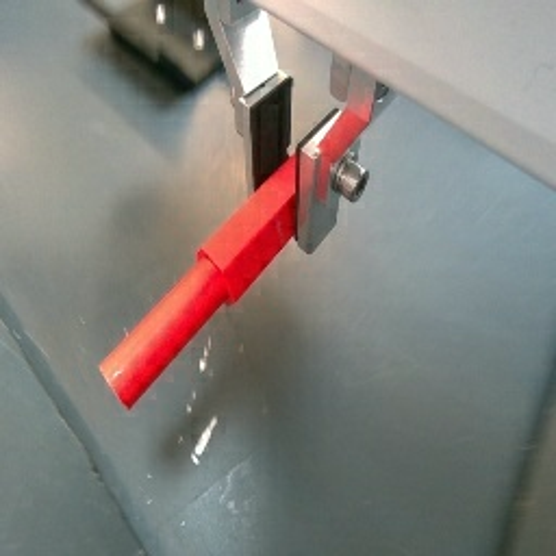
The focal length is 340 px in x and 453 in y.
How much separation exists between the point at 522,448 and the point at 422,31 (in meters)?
0.158

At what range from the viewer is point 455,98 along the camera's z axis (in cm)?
6.3

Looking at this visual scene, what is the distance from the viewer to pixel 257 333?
0.179 metres

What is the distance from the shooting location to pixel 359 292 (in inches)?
7.51

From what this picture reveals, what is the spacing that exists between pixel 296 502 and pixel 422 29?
136 mm

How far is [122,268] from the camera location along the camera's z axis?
0.645 feet

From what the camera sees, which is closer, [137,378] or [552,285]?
[137,378]

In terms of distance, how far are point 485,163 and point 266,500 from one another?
0.729ft

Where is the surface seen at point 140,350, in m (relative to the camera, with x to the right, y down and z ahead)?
(-0.048, 0.020, 0.122)

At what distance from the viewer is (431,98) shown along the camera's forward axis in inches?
2.59

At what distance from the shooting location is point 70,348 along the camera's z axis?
0.573 ft

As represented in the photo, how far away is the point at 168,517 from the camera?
0.142 metres

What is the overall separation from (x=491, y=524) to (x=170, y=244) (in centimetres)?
19.1

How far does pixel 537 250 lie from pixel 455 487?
0.128 m

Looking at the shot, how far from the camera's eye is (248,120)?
13.7 centimetres

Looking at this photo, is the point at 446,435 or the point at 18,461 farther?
the point at 446,435

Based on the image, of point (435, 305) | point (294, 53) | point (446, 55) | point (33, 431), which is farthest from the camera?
point (294, 53)

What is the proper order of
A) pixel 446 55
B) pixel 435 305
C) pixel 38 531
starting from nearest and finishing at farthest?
pixel 446 55
pixel 38 531
pixel 435 305

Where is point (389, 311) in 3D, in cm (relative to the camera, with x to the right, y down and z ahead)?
(6.5, 1.4, 18.5)

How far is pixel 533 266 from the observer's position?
19.9 cm

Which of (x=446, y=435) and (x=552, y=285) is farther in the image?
(x=552, y=285)

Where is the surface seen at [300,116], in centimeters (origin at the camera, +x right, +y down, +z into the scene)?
(2.2, -9.2, 25.8)

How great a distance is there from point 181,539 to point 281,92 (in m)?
0.145
